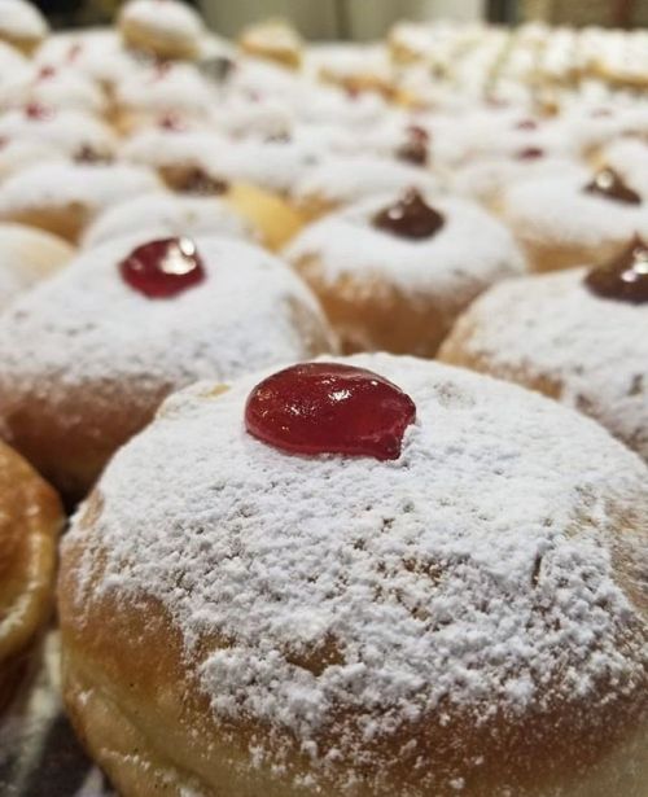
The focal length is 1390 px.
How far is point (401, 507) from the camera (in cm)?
35.1
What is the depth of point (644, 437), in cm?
41.8
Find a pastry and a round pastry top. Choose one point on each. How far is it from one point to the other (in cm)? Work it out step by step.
Pastry: at (402, 267), depth ≈ 51.8 cm
Round pastry top: at (410, 255), depth ≈ 52.5 cm
Gap across the image ≈ 0.6 cm
Depth gap = 52.5 - 51.8 = 0.7 cm
Straight-line distance = √(gap across the image² + depth gap²) = √(0.6² + 0.7²) = 0.9 cm
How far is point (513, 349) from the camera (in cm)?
44.8
